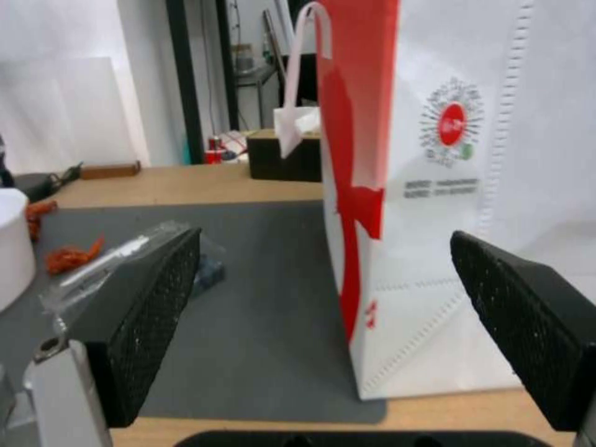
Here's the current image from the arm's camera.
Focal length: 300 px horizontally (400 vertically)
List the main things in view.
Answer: Paper bag, grey mat, table, clear plastic packaging, white container, orange-red pieces, dark box, gripper fingers
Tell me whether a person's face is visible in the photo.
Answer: No, none is visible.
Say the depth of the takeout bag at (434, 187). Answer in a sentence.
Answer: Along the camera's viewing axis, the takeout bag at (434, 187) is 215mm out.
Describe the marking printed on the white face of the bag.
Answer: It has a red circle surrounded by a ring of small dark radiating marks, with small dark print below.
